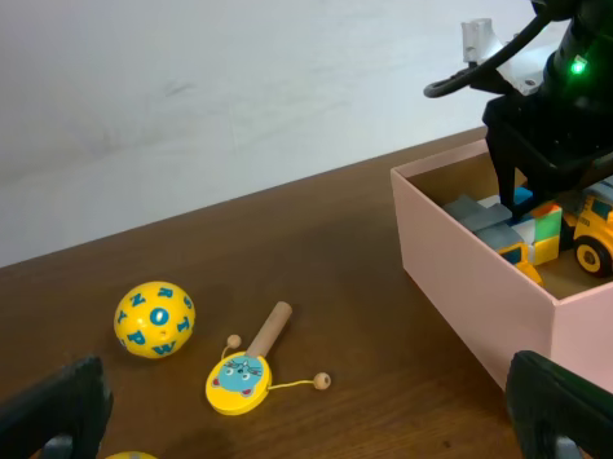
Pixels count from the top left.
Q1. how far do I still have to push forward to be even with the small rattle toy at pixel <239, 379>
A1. Something like 160 millimeters.

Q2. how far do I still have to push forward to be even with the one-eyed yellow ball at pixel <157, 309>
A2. Something like 202 millimeters.

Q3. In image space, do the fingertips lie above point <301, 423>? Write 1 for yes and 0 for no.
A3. 1.

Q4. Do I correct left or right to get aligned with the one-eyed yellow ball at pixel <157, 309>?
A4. Going by the photo, left.

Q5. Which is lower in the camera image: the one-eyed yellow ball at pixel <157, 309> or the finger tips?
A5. In the camera image, the finger tips appear lower than the one-eyed yellow ball at pixel <157, 309>.

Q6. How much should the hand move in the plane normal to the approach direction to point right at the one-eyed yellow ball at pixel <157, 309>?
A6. The gripper should go 122 millimeters left and 136 millimeters down.

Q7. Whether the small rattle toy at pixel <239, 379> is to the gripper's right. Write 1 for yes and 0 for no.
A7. 0

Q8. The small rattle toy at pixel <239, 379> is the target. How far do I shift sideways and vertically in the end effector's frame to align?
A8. In the tool frame, pointing the fingers straight at the small rattle toy at pixel <239, 379> calls for a shift of 52 millimeters left and 168 millimeters down.

